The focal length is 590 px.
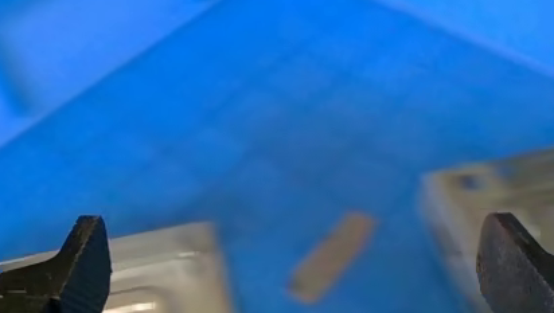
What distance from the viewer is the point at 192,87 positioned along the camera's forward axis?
0.33m

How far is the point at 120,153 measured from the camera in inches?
11.67

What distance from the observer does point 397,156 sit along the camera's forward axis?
0.29 metres

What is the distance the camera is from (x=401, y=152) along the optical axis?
289 millimetres

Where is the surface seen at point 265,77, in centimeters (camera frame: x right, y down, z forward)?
(-0.7, -4.4, 33.1)

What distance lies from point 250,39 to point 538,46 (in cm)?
16.0

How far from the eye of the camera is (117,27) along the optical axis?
0.33 metres

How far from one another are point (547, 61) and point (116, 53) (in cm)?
24.0

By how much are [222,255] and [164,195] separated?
4.7 centimetres

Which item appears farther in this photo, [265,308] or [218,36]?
[218,36]

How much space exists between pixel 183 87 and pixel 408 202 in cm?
14.0

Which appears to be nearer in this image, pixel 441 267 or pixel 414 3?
pixel 441 267

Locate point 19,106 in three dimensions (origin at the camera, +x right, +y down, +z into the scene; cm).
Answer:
(-13.5, -2.6, 30.3)

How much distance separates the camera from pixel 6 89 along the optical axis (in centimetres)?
29.3

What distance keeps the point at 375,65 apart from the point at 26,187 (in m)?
0.20

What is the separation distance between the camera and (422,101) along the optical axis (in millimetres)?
314

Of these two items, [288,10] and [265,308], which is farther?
[288,10]

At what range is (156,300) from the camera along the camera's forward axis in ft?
0.78

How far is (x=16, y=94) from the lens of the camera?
0.982 feet

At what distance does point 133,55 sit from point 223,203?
0.13 m

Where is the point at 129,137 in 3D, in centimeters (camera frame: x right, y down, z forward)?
(-7.7, -1.0, 30.4)
